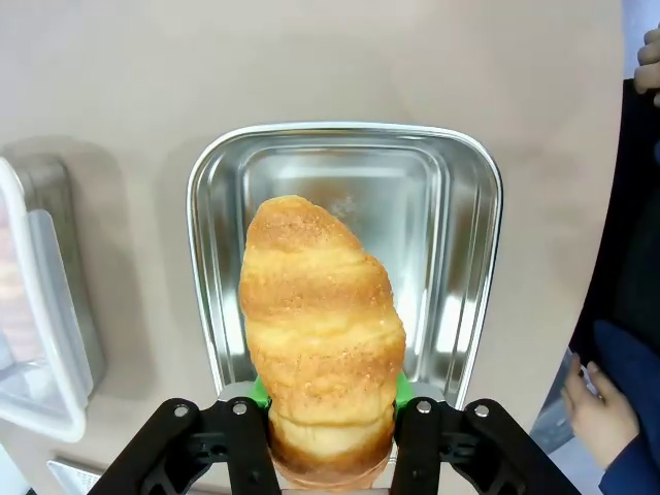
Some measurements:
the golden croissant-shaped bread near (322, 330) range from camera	9.7 centimeters
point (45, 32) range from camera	15.0 centimeters
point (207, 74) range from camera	17.0 centimeters
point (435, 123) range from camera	18.1 centimeters
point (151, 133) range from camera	17.9 centimeters
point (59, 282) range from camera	16.4 centimeters
